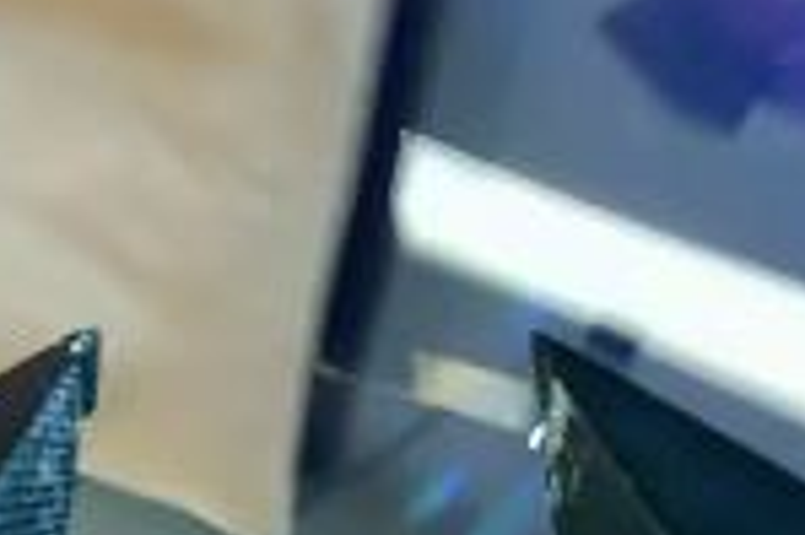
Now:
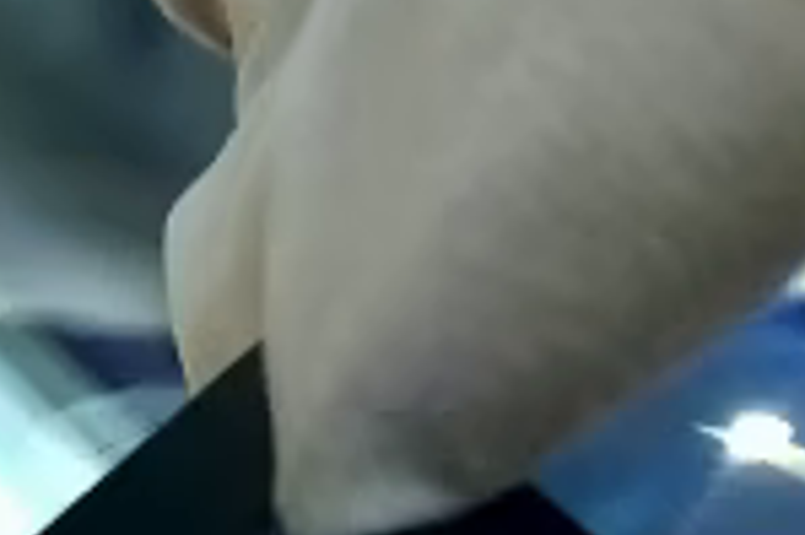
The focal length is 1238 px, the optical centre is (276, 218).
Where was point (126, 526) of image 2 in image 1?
on the gripper
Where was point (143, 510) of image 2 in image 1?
on the gripper
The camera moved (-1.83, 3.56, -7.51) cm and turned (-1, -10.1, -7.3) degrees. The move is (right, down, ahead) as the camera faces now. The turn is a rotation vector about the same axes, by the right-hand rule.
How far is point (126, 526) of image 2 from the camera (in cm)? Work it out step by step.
In image 1: it moves with the camera, so can't triangulate
Depth: about 11.0 cm
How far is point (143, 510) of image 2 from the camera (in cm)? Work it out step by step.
In image 1: it moves with the camera, so can't triangulate
Depth: about 11.3 cm
